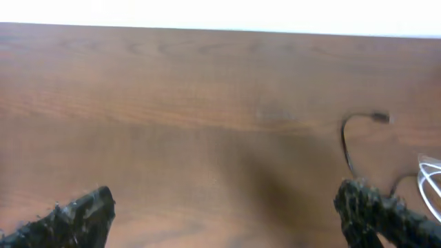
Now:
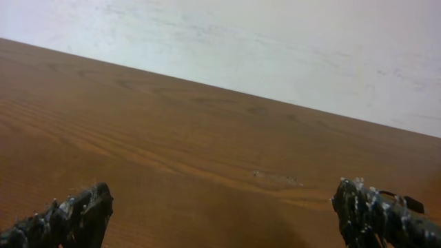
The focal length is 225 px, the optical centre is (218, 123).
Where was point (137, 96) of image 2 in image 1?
[147, 60]
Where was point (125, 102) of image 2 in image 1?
[139, 69]
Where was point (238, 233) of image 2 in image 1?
[246, 162]
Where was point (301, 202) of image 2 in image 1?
[292, 132]
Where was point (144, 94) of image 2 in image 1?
[152, 56]
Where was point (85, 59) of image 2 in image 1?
[87, 27]
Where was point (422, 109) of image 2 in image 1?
[422, 13]
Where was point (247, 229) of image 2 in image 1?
[252, 158]
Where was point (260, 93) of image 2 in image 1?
[257, 27]
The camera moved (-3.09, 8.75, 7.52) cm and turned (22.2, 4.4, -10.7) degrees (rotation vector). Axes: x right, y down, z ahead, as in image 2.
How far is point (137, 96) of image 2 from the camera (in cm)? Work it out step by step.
Same point in image 1: (147, 60)
Lens distortion: small
Without the rotation = (147, 60) rotated by (-22.2, -4.4, 10.7) degrees = (136, 134)
Parallax in y = 134 - 96 = 38 px
Pixels from centre = 134 - 123 = 11 px
Depth = (focal length × move down - pixels from centre × move ahead) / parallax = (225 × 8.75 - 11 × 7.52) / 38 = (1968.75 - 82.72) / 38 = 1886.03 / 38 = 49.6 cm
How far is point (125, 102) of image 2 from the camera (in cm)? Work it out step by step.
Same point in image 1: (139, 69)
Lens distortion: small
Without the rotation = (139, 69) rotated by (-22.2, -4.4, 10.7) degrees = (125, 141)
Parallax in y = 141 - 102 = 39 px
Pixels from centre = 141 - 123 = 18 px
Depth = (focal length × move down - pixels from centre × move ahead) / parallax = (225 × 8.75 - 18 × 7.52) / 39 = (1968.75 - 135.36) / 39 = 1833.39 / 39 = 47.0 cm
